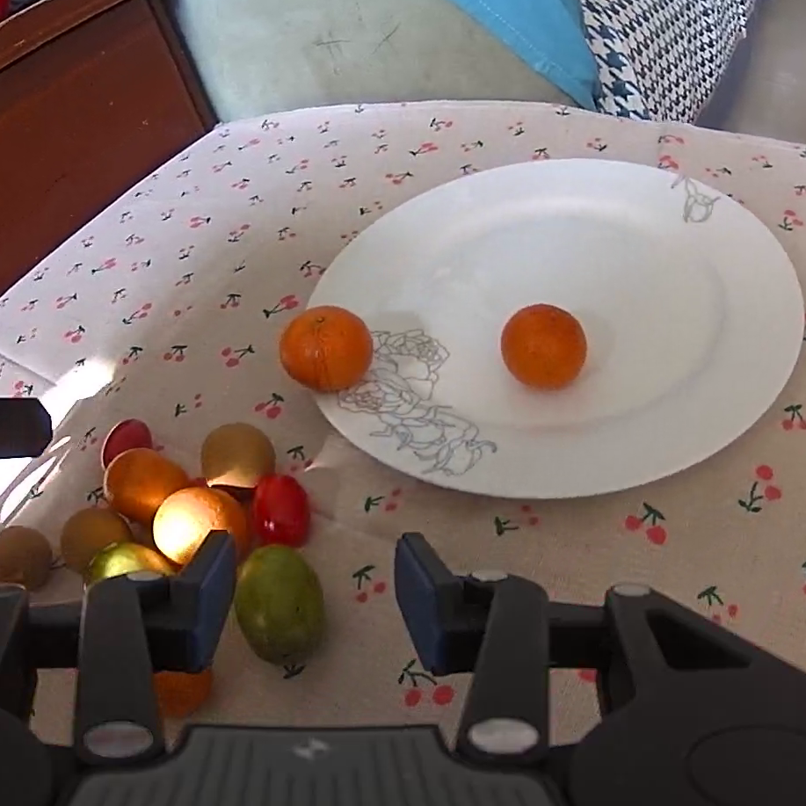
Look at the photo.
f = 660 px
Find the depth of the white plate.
8.8 inches
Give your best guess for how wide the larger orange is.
1.4 inches
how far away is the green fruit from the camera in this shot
7.0 inches
